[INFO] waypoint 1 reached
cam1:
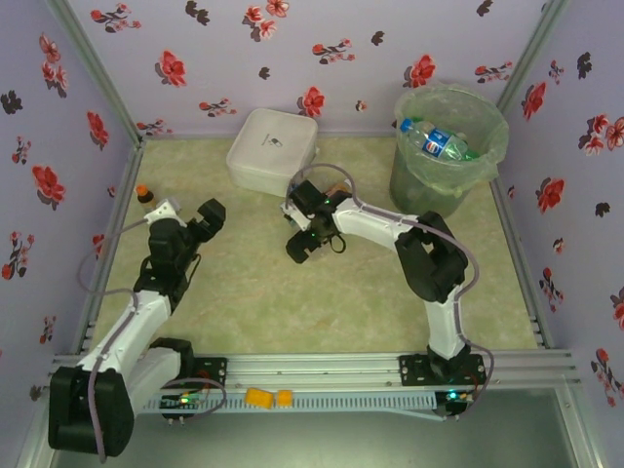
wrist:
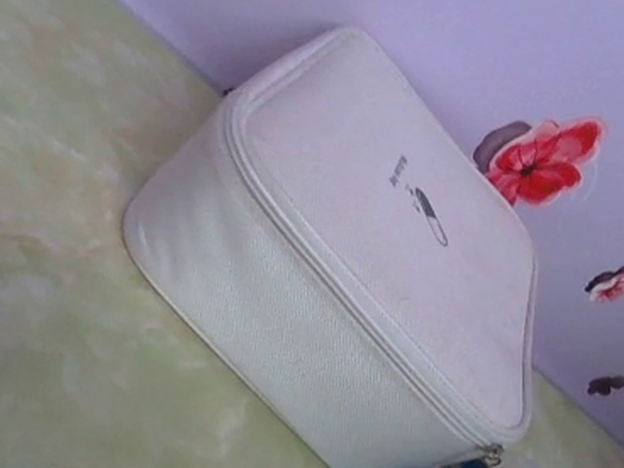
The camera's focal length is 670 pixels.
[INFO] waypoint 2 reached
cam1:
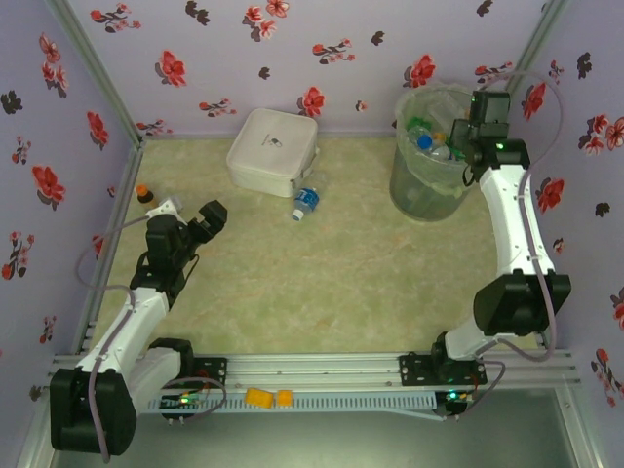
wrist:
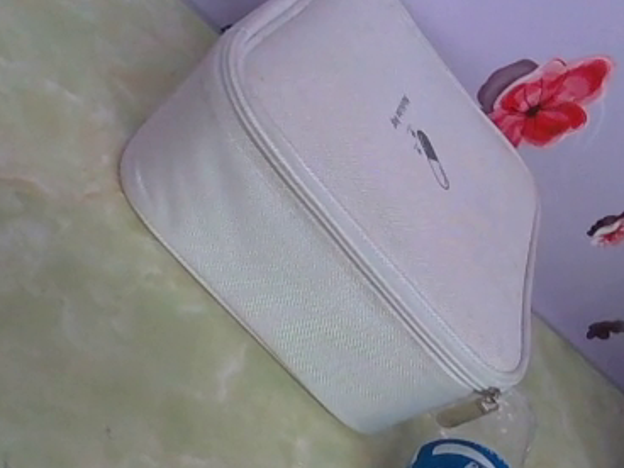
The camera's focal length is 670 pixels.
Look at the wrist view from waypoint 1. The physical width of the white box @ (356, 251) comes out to 21.0 cm.
